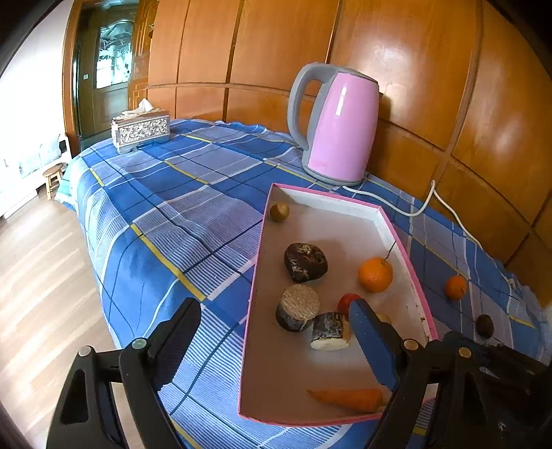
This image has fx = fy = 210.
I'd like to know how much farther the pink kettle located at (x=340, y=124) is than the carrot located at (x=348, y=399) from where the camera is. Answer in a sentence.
Behind the carrot located at (x=348, y=399), at a greater camera distance, sits the pink kettle located at (x=340, y=124), by 22.3cm.
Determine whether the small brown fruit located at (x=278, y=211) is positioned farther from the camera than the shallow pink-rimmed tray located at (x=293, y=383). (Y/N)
Y.
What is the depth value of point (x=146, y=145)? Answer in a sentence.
The camera is separated from point (x=146, y=145) by 48.7cm.
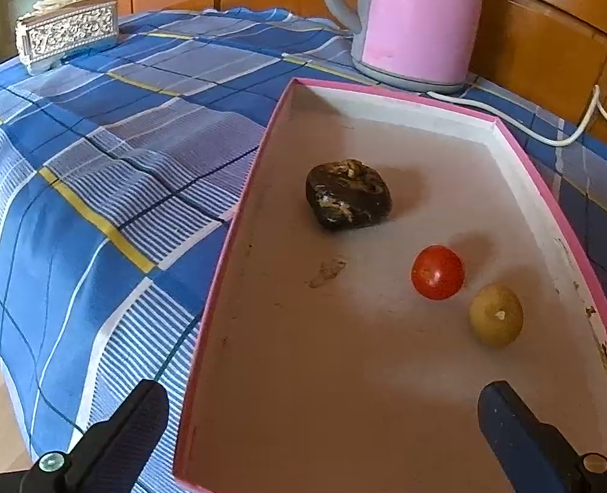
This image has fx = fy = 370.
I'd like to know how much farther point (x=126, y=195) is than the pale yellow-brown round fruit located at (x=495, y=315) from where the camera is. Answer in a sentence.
Behind the pale yellow-brown round fruit located at (x=495, y=315), at a greater camera distance, sits point (x=126, y=195), by 6.7cm.
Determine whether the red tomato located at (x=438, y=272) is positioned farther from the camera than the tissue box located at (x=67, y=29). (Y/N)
N.
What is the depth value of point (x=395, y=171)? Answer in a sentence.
The camera is separated from point (x=395, y=171) by 25.4cm.
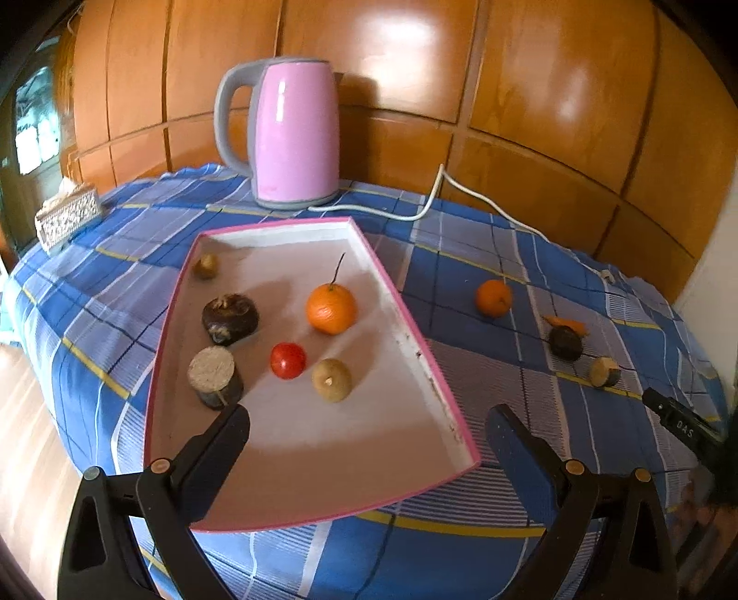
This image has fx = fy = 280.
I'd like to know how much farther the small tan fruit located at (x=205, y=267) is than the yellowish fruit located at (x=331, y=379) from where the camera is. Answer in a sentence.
Behind the yellowish fruit located at (x=331, y=379), at a greater camera distance, sits the small tan fruit located at (x=205, y=267), by 7.8cm.
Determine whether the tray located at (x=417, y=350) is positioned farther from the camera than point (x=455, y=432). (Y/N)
Y.
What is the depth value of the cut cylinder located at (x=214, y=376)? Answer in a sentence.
The camera is separated from the cut cylinder located at (x=214, y=376) by 15.9cm.
